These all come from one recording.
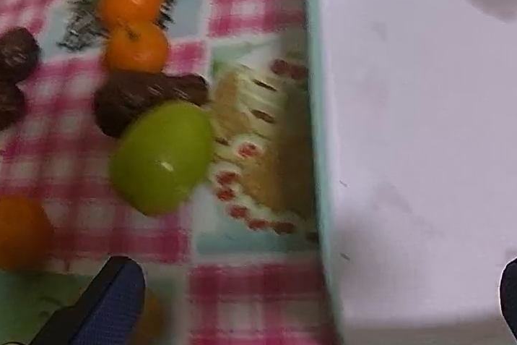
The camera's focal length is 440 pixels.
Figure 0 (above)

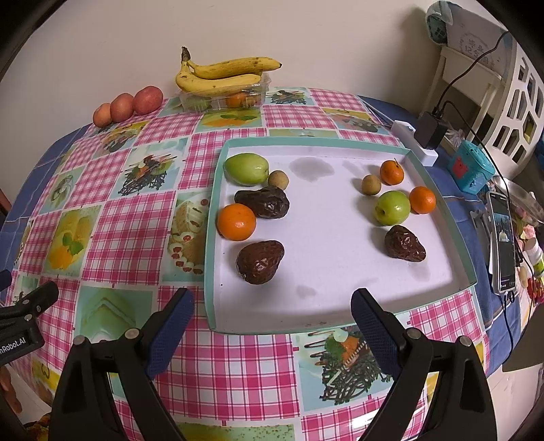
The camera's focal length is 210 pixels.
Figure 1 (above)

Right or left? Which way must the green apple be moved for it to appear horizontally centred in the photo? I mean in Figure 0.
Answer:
right
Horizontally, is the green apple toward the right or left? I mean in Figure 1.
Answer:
right
